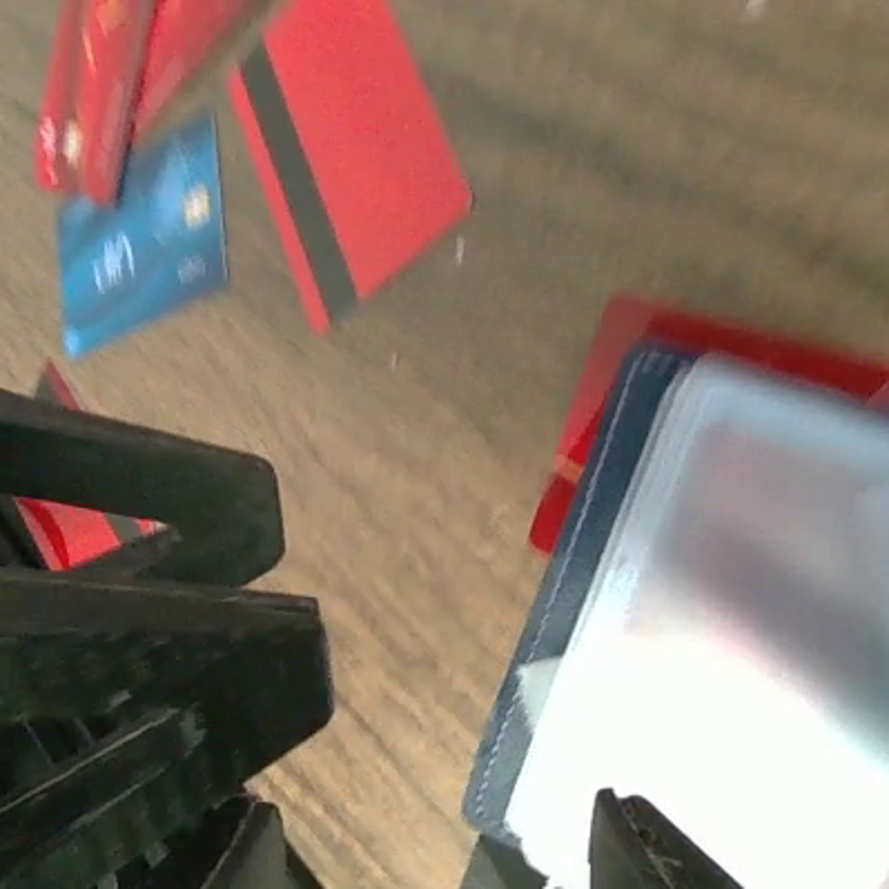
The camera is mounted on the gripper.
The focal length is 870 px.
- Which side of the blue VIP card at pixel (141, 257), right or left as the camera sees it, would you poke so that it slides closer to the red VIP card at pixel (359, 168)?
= left
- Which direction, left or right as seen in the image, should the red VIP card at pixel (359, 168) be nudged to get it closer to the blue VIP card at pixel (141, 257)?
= left
